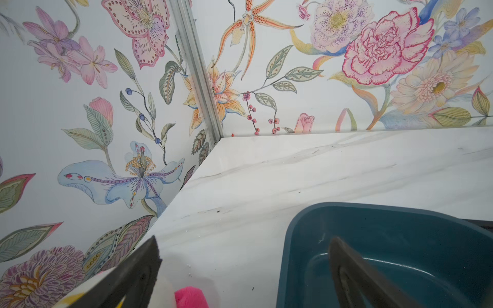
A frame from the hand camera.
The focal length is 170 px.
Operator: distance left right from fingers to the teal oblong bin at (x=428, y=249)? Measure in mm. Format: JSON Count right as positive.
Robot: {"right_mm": 176}
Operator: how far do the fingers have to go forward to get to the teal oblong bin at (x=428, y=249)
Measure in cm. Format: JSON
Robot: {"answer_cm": 4.3}
